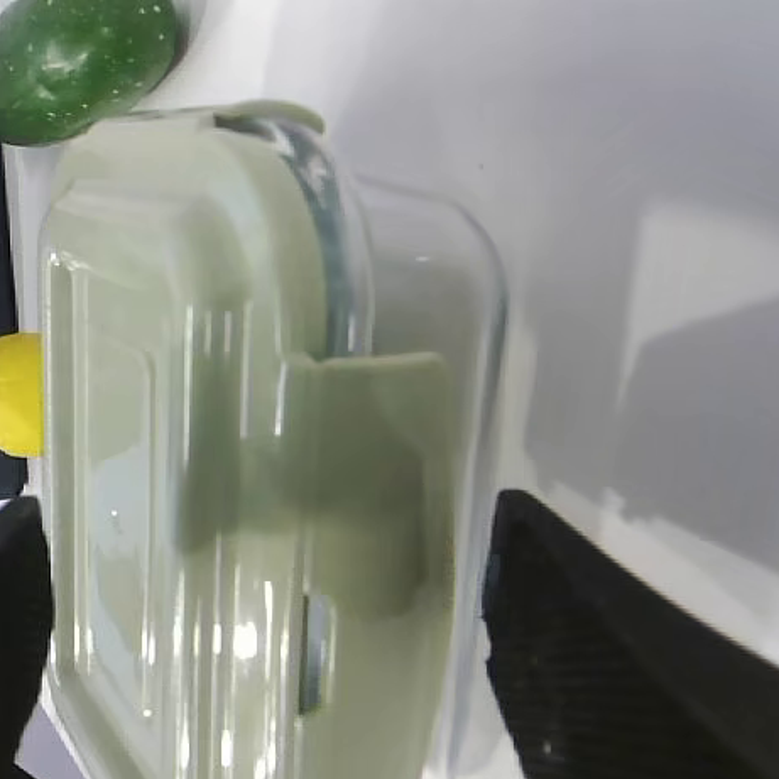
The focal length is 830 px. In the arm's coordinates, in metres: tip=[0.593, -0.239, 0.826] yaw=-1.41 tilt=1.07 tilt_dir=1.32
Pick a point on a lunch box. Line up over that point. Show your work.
Lunch box: pixel (234, 421)
Spot straight below the gripper: (263, 549)
Offset right in the picture: about 0.001 m
Offset up in the picture: about 0.019 m
Picture right, in the arm's axes = (cos(yaw), sin(yaw)) = (cos(-1.41), sin(-1.41)) = (0.160, -0.987)
Picture up, in the arm's axes = (-sin(yaw), cos(yaw)) = (0.987, 0.160)
Move = offset right * picture right + offset up * picture up = 0.001 * (0.160, -0.987) + 0.019 * (0.987, 0.160) = (0.019, 0.002) m
New position = tip + move = (0.593, -0.239) + (0.019, 0.002) = (0.612, -0.237) m
Length of the move = sqrt(0.019^2 + 0.002^2) = 0.019 m
Lined up already (within 0.02 m)? 0.019 < 0.02, so yes
